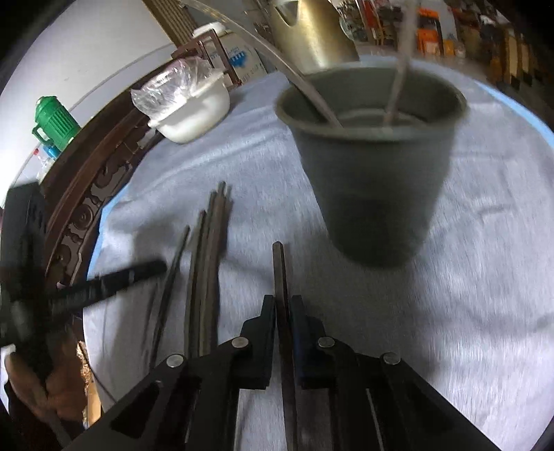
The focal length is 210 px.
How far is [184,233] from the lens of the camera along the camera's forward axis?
212 millimetres

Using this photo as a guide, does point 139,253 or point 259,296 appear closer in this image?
point 259,296

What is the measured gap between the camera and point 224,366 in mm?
63

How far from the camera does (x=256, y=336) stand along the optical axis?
0.274ft

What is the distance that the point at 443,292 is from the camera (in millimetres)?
101

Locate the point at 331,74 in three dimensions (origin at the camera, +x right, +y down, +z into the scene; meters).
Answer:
(0.027, -0.089, 0.082)

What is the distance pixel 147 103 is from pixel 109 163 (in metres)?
0.213

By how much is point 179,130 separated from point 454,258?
42.8 cm

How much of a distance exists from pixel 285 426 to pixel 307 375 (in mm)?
73

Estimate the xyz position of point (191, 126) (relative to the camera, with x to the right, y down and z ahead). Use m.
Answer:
(-0.160, -0.215, 0.319)

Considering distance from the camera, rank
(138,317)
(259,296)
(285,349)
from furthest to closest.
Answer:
(138,317), (259,296), (285,349)

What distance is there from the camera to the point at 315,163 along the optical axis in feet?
0.242

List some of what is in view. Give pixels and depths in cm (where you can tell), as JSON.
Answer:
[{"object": "cup", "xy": [374, 167], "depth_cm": 5.7}, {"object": "carved wooden rail", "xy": [90, 208]}, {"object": "green jug", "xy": [55, 121]}]

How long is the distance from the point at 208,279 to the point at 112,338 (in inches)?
7.05

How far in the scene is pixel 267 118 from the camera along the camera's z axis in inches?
10.93

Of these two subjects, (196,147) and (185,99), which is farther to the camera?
(196,147)

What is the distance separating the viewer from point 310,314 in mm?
128

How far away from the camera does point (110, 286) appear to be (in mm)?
95
